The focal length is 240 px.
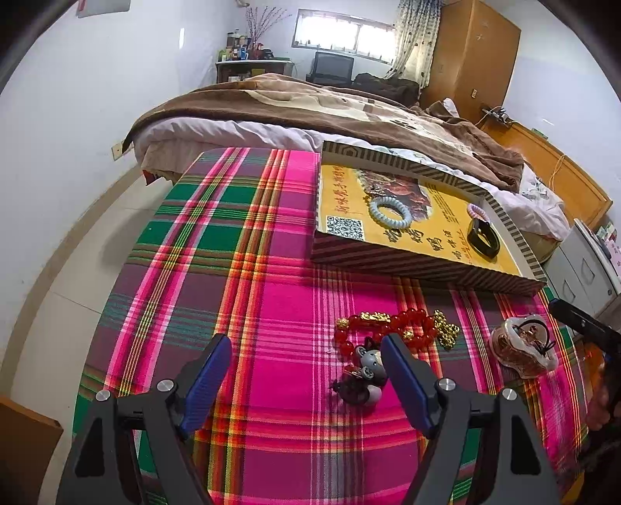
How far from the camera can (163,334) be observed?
144 millimetres

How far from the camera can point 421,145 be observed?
0.734 m

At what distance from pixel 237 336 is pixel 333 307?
7.4 centimetres

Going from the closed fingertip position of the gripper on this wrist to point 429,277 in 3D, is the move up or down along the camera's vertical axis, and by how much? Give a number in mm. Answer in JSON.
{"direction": "up", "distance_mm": 29}

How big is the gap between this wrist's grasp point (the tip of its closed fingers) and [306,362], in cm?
3.1

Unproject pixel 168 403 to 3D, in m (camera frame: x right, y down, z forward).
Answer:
(-0.047, 0.044, 0.061)

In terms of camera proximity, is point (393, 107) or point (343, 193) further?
point (393, 107)

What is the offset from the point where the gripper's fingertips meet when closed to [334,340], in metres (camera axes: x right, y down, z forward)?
(0.019, 0.014, 0.032)

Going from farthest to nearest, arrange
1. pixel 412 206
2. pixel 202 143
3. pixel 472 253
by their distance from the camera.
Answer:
pixel 202 143, pixel 412 206, pixel 472 253

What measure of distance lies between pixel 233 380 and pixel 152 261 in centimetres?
13.0

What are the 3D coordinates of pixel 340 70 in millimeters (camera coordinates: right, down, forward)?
(347, -2148, 1864)

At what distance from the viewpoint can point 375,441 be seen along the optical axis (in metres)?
0.117

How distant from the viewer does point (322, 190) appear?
0.926ft

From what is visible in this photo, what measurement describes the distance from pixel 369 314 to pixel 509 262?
0.273 metres

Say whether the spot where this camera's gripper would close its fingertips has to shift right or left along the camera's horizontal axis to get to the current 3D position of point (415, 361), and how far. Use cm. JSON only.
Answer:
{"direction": "right", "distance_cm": 4.4}

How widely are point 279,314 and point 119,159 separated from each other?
1513 mm

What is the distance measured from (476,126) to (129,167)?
2.728 meters

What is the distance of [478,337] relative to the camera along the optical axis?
6.92 inches

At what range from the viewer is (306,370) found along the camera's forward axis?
0.478 feet

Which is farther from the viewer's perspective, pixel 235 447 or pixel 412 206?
pixel 412 206

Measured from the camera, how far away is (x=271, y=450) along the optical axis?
10.8cm

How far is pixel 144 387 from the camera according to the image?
11.6cm

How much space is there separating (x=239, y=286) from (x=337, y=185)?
19.4cm

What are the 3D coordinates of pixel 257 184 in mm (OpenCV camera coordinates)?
(-63, -109, 281)

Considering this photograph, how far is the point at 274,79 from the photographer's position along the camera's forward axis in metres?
1.290

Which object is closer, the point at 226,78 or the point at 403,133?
the point at 403,133

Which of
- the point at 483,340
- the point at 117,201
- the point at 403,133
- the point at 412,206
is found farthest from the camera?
the point at 117,201
